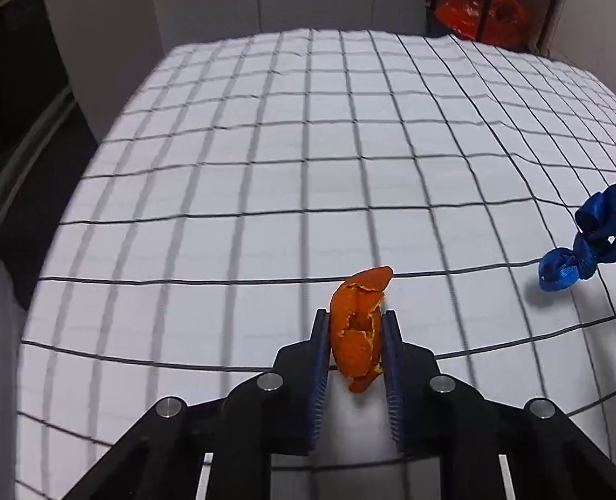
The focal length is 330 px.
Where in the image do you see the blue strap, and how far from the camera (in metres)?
(593, 235), 0.107 metres

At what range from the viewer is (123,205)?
0.210 m

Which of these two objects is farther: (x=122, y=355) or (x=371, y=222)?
(x=371, y=222)

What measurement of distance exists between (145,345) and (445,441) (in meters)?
0.149

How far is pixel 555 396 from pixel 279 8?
1.096m

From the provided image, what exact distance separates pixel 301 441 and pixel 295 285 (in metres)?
0.107

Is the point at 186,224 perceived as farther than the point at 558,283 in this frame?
Yes

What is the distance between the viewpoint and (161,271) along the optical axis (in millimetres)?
179

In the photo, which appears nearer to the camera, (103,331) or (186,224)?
(103,331)

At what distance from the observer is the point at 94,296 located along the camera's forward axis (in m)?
0.171

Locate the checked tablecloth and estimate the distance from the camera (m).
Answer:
(302,157), 0.225 m

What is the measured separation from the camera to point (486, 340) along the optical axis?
5.66 inches

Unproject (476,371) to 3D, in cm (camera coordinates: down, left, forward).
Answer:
(6.0, -7.9, 13.6)

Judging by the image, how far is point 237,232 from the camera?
0.191 meters

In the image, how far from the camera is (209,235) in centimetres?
19.1

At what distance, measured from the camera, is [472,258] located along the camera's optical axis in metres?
0.171

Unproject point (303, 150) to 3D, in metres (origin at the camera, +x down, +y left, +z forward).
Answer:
(-0.071, 0.004, 0.230)

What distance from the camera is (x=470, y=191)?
19.7cm

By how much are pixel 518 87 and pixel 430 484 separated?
0.393 m
